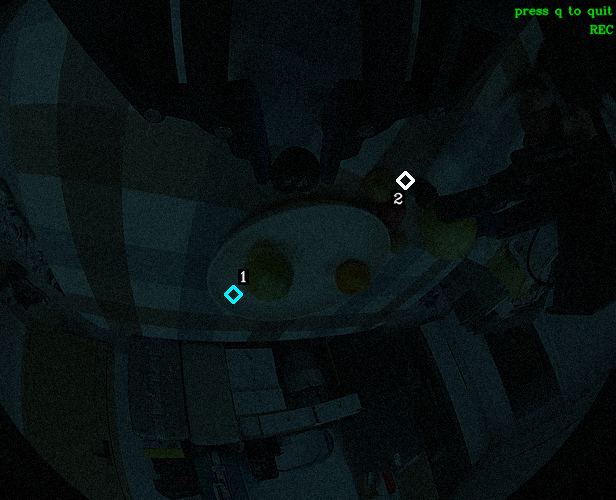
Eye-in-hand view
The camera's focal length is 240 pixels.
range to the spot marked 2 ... 0.228 m.
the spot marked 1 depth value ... 0.282 m.
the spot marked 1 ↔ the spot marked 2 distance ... 0.242 m.
